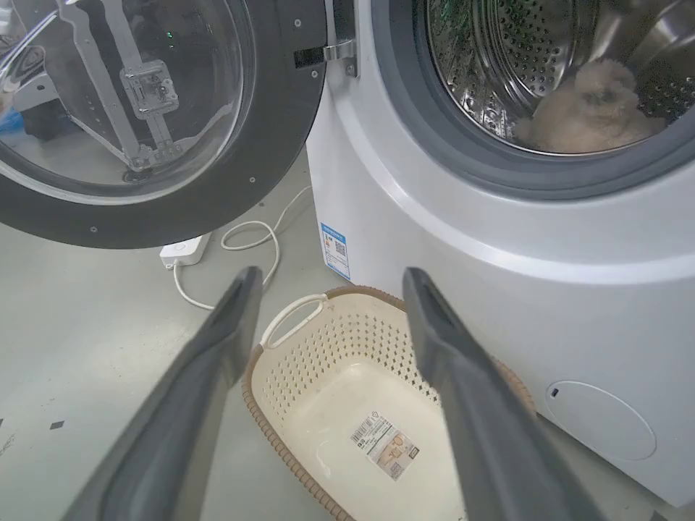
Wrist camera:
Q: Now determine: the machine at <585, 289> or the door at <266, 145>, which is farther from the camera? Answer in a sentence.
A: Between the machine at <585, 289> and the door at <266, 145>, the object deeper in the scene is the door.
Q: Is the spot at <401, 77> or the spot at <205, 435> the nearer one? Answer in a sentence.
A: Of the spot at <401, 77> and the spot at <205, 435>, the shallower in depth is the spot at <205, 435>.
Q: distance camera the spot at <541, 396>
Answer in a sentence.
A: Relative to the camera, the spot at <541, 396> sits at a depth of 46.9 cm.
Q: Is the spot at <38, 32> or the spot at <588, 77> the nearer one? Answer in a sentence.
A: In the comparison between the spot at <38, 32> and the spot at <588, 77>, the closer to the camera is the spot at <38, 32>.
